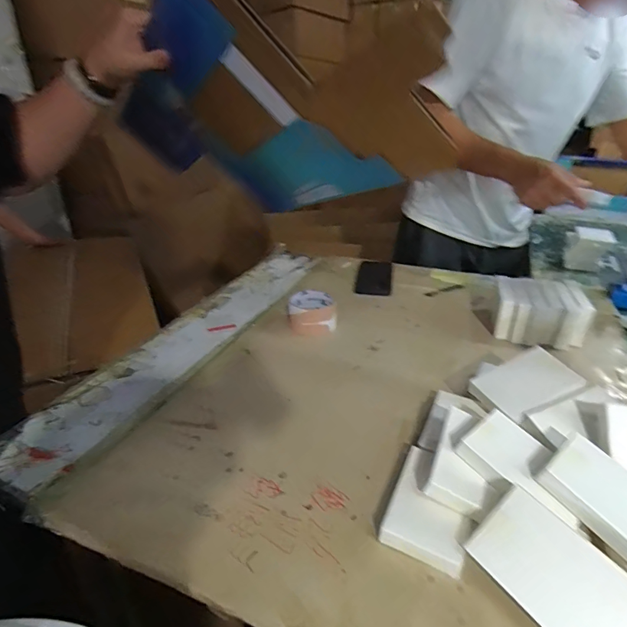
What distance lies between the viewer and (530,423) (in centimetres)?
44.7

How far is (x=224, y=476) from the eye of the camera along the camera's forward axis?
451mm

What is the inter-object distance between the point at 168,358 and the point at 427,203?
0.775 meters

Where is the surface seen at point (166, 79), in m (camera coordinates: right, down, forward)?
(-0.192, -0.304, 0.535)

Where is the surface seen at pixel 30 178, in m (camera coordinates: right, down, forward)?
(-0.388, -0.185, 0.563)

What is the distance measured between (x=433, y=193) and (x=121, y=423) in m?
0.919

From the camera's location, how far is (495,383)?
50.5 cm

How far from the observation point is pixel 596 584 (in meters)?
0.305

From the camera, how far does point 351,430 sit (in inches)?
19.93

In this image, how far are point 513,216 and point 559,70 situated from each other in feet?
1.122

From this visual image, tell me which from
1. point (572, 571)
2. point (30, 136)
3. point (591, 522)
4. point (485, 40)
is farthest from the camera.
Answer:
point (485, 40)

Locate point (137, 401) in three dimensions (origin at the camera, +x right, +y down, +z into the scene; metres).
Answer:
(-0.242, 0.121, 0.568)

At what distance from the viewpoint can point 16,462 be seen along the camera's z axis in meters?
0.471

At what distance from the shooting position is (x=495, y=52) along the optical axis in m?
0.866

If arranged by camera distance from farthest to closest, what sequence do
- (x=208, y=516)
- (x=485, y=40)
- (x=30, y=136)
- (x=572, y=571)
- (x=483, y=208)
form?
(x=483, y=208)
(x=485, y=40)
(x=30, y=136)
(x=208, y=516)
(x=572, y=571)

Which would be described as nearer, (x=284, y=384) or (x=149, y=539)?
(x=149, y=539)

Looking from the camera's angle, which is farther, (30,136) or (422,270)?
(422,270)

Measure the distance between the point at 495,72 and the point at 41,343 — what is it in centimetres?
120.3

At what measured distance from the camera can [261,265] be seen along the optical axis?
1.016 m

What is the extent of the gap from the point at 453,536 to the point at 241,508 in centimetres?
20.3

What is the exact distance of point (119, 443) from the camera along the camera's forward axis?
0.488 meters

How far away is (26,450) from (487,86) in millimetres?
1049
